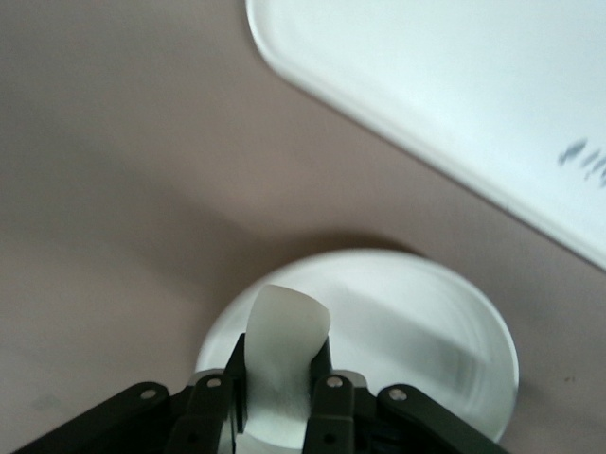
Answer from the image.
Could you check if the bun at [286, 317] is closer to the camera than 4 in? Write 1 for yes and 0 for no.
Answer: 0
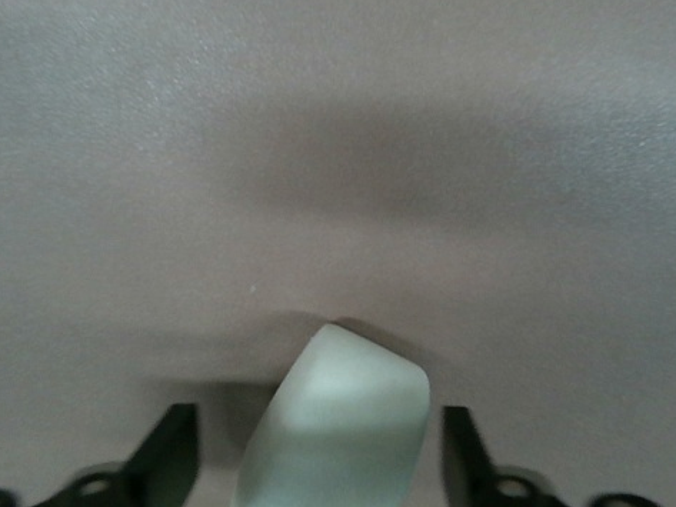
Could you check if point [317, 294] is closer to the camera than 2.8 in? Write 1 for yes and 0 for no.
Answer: 0
